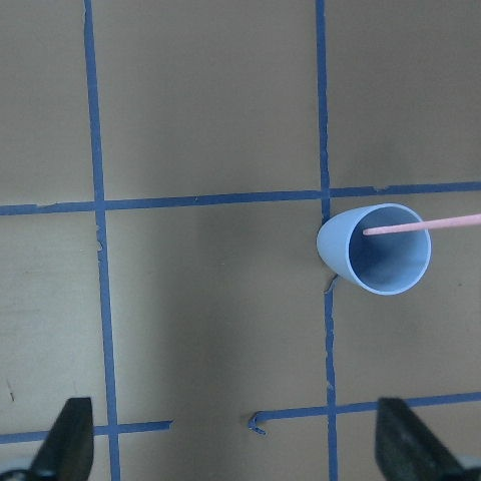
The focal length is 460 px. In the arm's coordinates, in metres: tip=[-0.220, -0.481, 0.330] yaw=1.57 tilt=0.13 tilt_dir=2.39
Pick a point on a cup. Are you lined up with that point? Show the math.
Cup: pixel (385, 265)
Going straight down, the gripper lands at: (181, 292)
Error right in the image ≈ 0.197 m
Error up in the image ≈ 0.027 m
Image right, in the arm's axes = (cos(yaw), sin(yaw)) = (cos(1.57), sin(1.57)) = (0.001, 1.000)
Image up, in the arm's axes = (-sin(yaw), cos(yaw)) = (-1.000, 0.001)
Move = error right × image right + error up × image up = 0.197 × (0.001, 1.000) + 0.027 × (-1.000, 0.001) = (-0.027, 0.197) m
Goal = tip + move = (-0.220, -0.481) + (-0.027, 0.197) = (-0.247, -0.284) m
Distance to move = √((-0.027)² + 0.197²) = 0.199 m
Lined up (within 0.02 m)? 0.199 ≥ 0.02, so no
